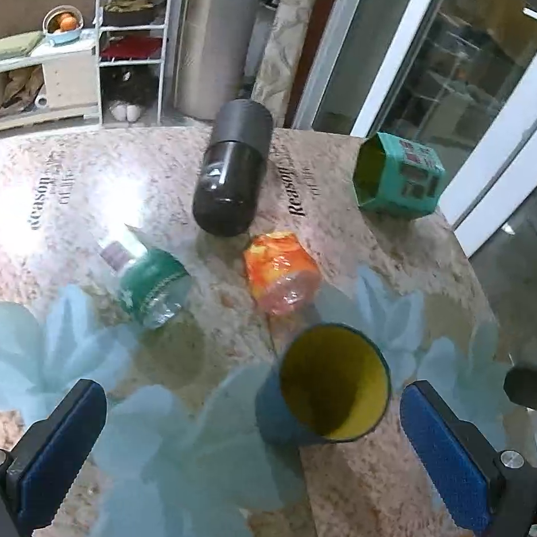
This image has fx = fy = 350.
Which of the teal box and the green-labelled bottle at <151, 283> is at the front, depth-wise?
The green-labelled bottle, it seems.
What does the black flask measure across?
0.068 m wide.
please estimate depth for the orange bottle at <281, 274>
It's 0.296 m away.
Does the orange bottle at <281, 274> fit in 0.03 m of space side to side? Answer yes or no.
no
Depth check: which is nearer the camera, the black flask or the round stone table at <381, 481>?
The round stone table is in front.
Let me check the distance from the round stone table to the teal box at <398, 177>.
0.331 m
